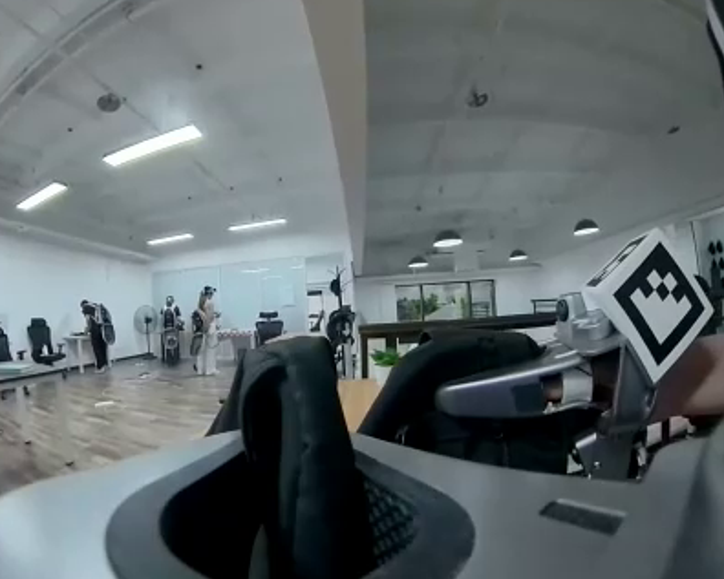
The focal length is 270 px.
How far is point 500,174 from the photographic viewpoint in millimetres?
5641

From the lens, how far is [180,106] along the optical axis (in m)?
2.542

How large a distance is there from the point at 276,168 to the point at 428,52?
3204 mm

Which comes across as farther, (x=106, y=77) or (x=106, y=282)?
(x=106, y=282)

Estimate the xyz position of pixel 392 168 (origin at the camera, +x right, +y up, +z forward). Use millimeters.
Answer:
(626, 2268, 5075)

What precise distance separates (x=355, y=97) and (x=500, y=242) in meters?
6.623

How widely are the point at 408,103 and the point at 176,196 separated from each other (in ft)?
15.668

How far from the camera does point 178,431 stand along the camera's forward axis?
2.102m

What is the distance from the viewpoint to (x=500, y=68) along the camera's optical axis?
9.038 ft

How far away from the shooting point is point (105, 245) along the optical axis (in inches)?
166.91

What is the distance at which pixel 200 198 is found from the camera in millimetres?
5160

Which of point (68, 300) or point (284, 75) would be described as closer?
point (284, 75)

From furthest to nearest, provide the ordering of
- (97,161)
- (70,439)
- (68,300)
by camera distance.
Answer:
(68,300)
(97,161)
(70,439)

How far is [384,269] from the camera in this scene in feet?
21.611

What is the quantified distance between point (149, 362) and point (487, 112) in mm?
8243

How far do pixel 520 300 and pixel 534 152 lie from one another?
3.545m

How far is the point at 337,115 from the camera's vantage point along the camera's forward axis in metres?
1.402

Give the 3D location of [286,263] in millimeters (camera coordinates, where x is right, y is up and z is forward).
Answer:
(-1699, 590, 6052)

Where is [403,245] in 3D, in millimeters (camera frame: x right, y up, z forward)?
(999, 1047, 6698)

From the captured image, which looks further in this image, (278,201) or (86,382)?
(278,201)

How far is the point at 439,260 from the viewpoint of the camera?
6766 millimetres

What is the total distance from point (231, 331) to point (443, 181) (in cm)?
570.9

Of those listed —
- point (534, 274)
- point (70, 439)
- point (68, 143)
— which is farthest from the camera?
point (534, 274)
